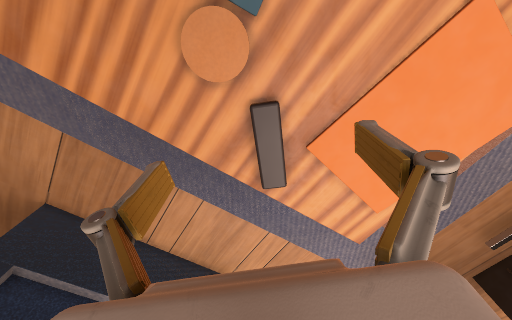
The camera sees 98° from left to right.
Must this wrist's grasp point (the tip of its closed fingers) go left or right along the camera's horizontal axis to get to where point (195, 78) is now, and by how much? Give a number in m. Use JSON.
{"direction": "left", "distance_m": 0.099}

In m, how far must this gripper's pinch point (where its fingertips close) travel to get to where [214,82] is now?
0.237

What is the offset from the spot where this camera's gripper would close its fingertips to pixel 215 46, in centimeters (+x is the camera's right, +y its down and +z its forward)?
(-6.1, -16.3, 15.5)

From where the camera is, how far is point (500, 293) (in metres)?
1.216

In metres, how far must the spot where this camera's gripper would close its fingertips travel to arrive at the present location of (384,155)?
0.085

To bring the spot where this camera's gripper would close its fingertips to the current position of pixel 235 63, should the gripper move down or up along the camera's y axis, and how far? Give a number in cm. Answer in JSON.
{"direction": "up", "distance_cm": 14.3}

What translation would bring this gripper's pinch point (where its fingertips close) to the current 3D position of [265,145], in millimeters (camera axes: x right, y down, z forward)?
(15, -22, 223)

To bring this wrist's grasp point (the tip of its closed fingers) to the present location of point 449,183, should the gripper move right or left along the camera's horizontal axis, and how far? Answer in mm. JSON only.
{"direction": "right", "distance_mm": 84}

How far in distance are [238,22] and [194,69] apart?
0.093 m

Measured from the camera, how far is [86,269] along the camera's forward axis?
0.991m

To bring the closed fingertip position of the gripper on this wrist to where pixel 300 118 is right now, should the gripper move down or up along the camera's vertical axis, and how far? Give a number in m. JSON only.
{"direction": "up", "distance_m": 0.069}

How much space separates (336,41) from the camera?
0.334 meters

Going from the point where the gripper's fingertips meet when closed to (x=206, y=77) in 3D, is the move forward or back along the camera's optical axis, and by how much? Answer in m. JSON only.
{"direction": "forward", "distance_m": 0.176}

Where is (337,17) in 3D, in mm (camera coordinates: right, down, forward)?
(117, -204, 320)

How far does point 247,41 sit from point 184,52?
9.5 centimetres

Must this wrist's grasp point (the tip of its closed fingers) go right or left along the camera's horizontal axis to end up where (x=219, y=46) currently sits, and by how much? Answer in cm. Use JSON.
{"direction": "left", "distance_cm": 5.5}

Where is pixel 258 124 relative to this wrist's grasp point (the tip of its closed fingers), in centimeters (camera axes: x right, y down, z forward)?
(0.3, -5.7, 20.4)

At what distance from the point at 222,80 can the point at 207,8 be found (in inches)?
3.73

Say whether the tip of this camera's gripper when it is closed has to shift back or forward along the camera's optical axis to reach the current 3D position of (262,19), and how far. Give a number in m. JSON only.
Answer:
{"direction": "forward", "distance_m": 0.149}

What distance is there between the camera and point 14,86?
833mm
